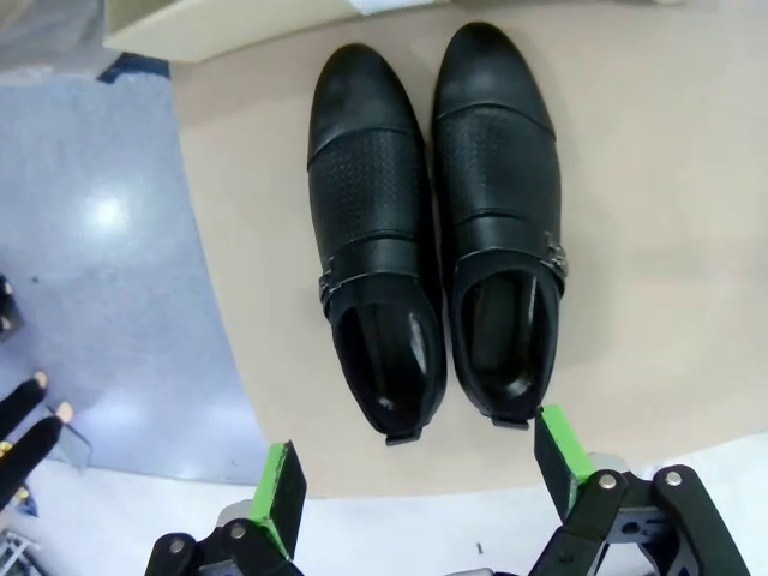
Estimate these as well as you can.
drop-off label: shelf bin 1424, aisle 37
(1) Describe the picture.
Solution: A pair of dark slip-on shoes with buckles sits side by side on a tan surface, with two gripper jaws at the bottom edge.
(2) depth of the glossy black shoes at [375, 240]
Use cm.
Solution: I'd say 25.5 cm.
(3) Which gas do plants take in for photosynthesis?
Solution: Carbon dioxide
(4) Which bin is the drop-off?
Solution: The drop-off is shelf bin 1424.
(5) Can you estimate how wide the glossy black shoes at [375, 240] actually is? Use cm.
Solution: I'd say 7.9 cm.
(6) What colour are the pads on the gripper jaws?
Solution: The gripper pads are bright green and black.
